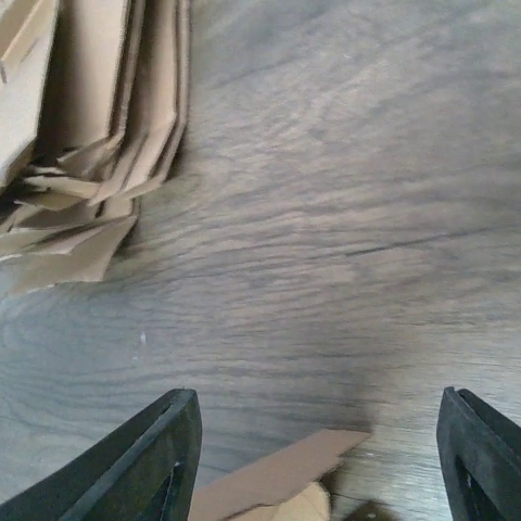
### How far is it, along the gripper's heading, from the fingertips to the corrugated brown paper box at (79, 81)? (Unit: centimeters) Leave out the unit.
36

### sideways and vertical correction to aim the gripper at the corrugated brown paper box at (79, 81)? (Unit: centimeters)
left: 23 and up: 6

